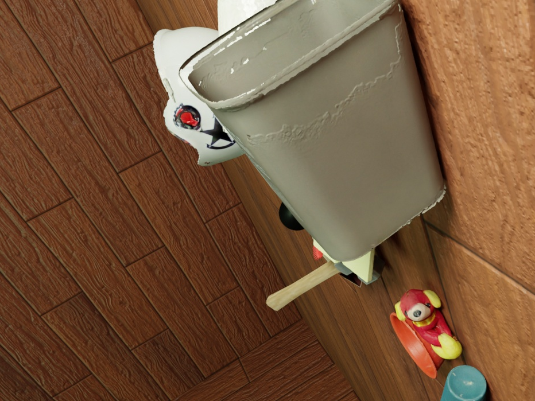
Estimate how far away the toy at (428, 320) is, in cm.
81.7
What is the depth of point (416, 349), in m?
0.90
